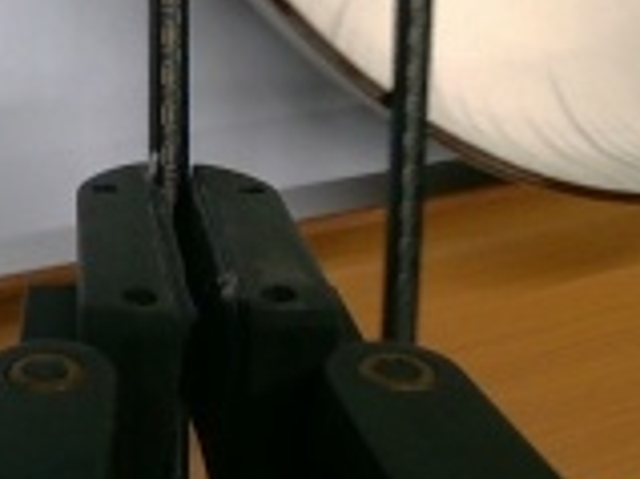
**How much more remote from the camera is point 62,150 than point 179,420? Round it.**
2 inches

